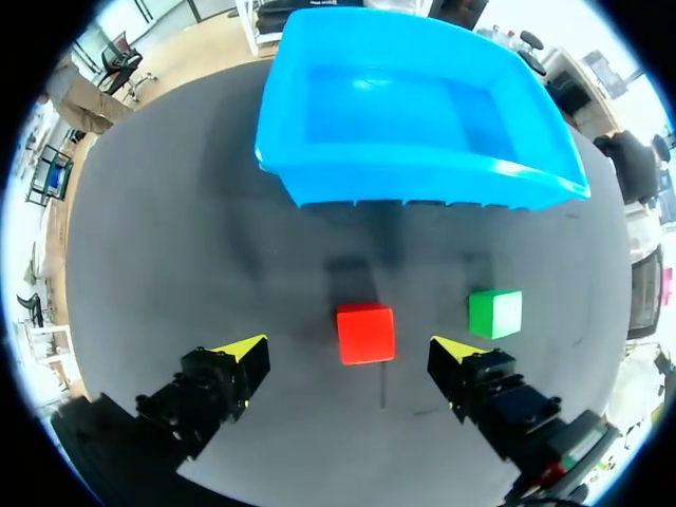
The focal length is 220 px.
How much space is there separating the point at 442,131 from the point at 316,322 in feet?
0.588

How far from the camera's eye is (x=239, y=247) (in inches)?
5.58

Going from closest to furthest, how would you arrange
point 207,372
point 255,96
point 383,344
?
point 207,372 → point 383,344 → point 255,96

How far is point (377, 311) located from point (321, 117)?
0.475 feet

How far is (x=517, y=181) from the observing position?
0.091m

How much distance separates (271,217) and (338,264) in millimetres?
56

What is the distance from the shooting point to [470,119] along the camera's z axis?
0.514 ft

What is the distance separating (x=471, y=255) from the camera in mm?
148

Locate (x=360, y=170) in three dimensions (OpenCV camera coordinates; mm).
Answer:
(6, -39, 93)

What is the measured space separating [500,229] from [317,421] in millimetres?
208

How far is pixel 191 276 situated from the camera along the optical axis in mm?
138

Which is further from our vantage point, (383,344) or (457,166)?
(383,344)

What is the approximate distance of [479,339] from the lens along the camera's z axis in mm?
142

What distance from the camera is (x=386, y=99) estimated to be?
152 millimetres

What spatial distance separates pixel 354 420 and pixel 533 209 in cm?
23.9

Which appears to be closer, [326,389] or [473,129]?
[326,389]

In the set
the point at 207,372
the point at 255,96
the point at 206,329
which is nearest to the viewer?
the point at 207,372

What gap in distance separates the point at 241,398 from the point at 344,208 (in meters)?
0.126

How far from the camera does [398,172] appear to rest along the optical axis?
0.096 m

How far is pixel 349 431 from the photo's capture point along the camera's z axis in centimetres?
13.3

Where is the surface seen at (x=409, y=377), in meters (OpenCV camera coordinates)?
(0.044, 0.085, 0.138)

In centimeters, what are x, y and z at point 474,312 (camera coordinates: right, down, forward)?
(9.1, 3.8, 13.8)

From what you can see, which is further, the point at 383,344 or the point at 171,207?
the point at 171,207
